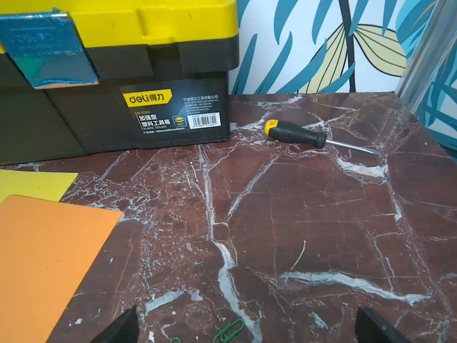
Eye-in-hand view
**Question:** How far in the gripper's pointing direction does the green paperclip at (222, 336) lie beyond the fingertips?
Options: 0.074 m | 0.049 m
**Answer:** 0.049 m

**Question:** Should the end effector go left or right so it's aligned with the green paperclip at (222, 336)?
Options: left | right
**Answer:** left

